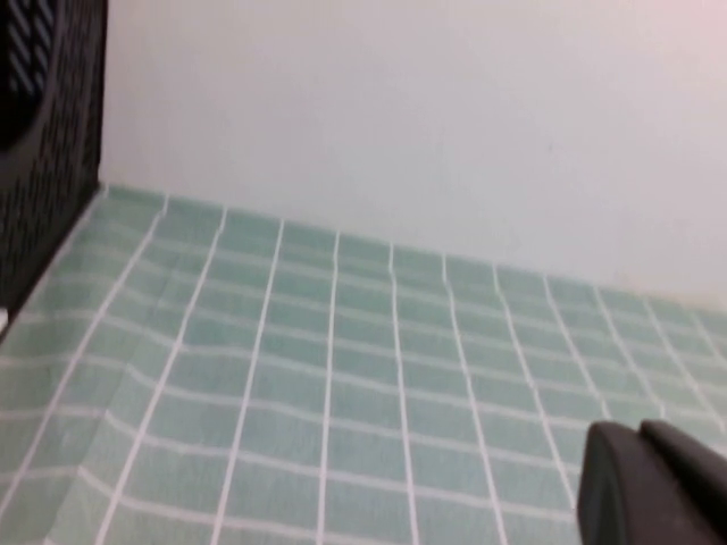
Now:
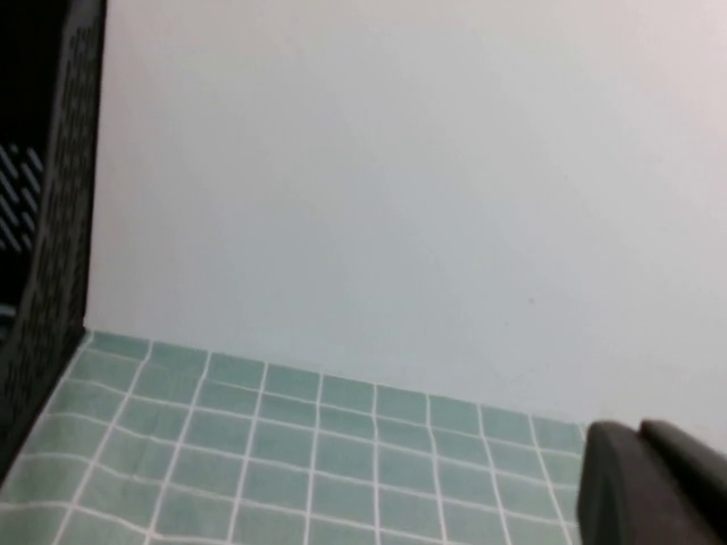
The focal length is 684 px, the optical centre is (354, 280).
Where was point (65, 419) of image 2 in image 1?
[86, 252]
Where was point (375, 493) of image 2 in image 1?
[395, 326]
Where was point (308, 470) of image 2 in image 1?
[328, 306]
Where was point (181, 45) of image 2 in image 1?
out of view
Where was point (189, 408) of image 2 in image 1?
[209, 250]
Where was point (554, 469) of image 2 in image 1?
[569, 318]
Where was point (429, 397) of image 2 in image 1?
[446, 257]
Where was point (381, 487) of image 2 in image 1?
[400, 323]
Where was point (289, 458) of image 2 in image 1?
[309, 295]
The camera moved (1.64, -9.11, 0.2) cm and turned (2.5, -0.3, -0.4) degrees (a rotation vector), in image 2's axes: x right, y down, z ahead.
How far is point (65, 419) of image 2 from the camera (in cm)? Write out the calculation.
Same point in image 1: (86, 252)
Lens distortion: small
With the camera's turn undone = (86, 252) rotated by (-2.5, 0.3, 0.4) degrees = (90, 280)
Disparity in y = 280 - 419 = -139 px
Pixels from centre = 280 - 280 = 0 px
Depth = (focal length * move down - pixels from centre * move ahead) / disparity = (684 * (-9.11) - 0 * 0.2) / (-139) = (-6231.24 - 0) / (-139) = -6231.24 / (-139) = 44.8 cm
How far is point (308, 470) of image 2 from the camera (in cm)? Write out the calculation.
Same point in image 1: (328, 306)
Lens distortion: small
With the camera's turn undone = (328, 306) rotated by (-2.5, 0.3, 0.4) degrees = (331, 336)
Disparity in y = 336 - 470 = -134 px
Pixels from centre = 336 - 280 = 56 px
Depth = (focal length * move down - pixels from centre * move ahead) / disparity = (684 * (-9.11) - 56 * 0.2) / (-134) = (-6231.24 - 11.2) / (-134) = -6242.44 / (-134) = 46.6 cm
